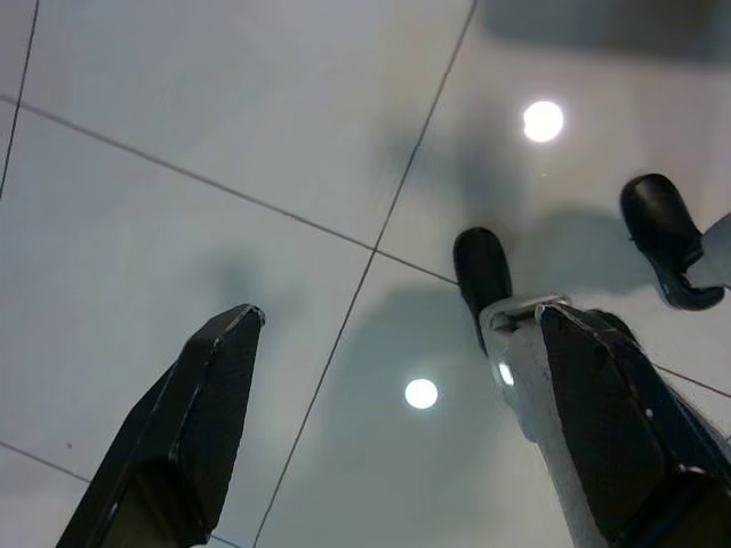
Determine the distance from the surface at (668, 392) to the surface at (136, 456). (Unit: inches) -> About 3.2 inches apart.
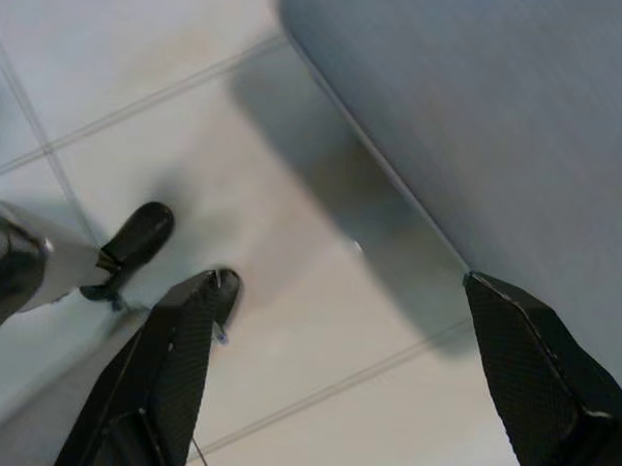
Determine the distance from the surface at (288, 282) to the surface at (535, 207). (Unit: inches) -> About 17.6 inches apart.
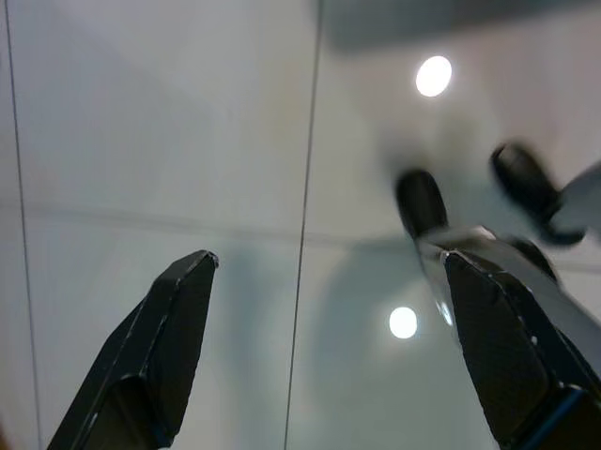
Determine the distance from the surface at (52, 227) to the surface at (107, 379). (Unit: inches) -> About 34.8 inches apart.
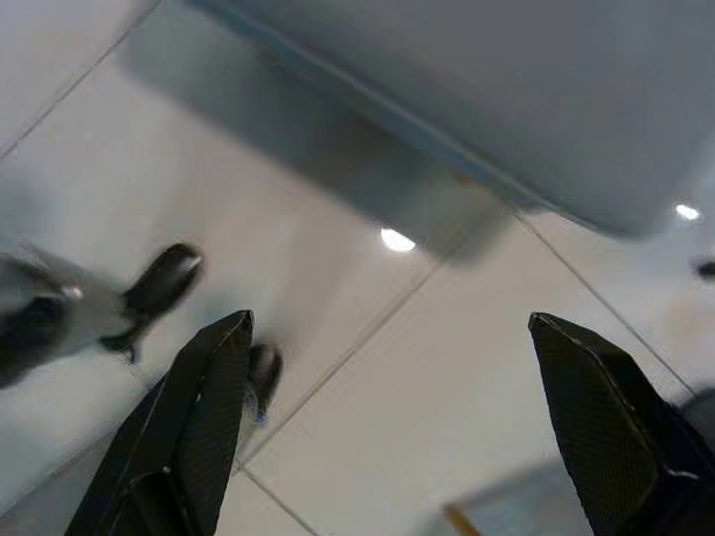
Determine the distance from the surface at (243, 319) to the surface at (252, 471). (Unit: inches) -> About 24.8 inches apart.
